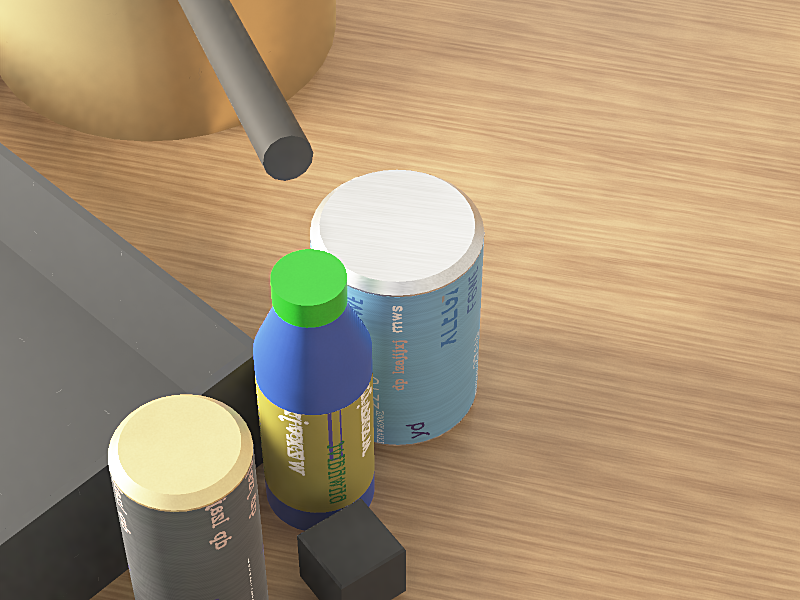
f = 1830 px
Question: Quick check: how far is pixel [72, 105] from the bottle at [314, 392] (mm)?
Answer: ~302 millimeters

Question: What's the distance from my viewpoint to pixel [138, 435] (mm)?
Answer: ~669 millimeters

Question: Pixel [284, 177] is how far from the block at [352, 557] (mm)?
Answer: ~161 millimeters

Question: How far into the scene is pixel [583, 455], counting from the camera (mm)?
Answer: ~830 millimeters

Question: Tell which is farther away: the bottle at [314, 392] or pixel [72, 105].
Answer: Pixel [72, 105]

